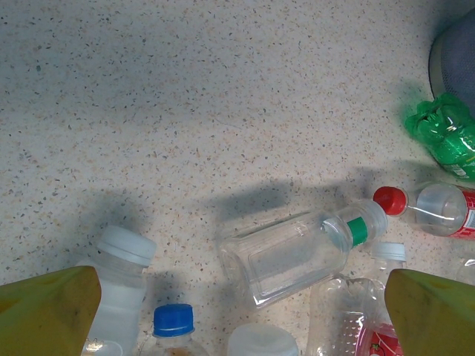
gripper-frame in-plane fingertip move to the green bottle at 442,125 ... Right: 23.1 centimetres, down: 2.4 centimetres
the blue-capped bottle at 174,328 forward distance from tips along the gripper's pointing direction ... 7.1 centimetres
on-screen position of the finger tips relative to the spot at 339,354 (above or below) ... Above
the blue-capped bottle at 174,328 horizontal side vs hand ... Left
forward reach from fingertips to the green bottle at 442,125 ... 25.8 centimetres
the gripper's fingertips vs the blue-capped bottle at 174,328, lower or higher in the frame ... Higher
